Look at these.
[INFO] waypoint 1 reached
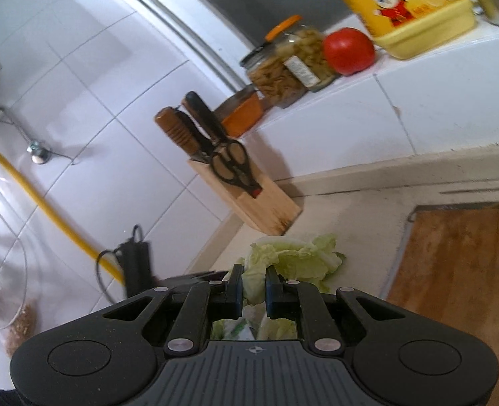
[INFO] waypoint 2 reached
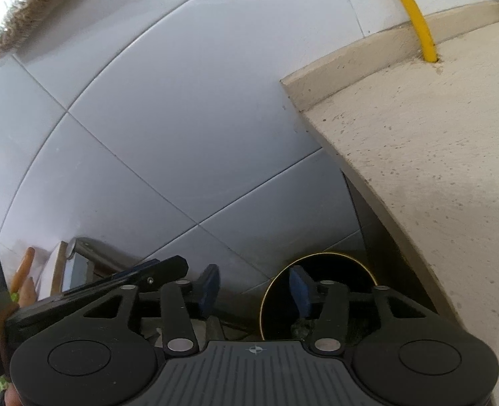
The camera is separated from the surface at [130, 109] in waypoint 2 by 23 centimetres.
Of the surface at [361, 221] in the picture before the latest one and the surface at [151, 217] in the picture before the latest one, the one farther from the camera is the surface at [151, 217] in the picture before the latest one.
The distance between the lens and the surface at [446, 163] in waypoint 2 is 14 centimetres.
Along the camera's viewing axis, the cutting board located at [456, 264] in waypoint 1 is 16 centimetres out.
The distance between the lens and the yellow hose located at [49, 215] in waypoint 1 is 41 centimetres.
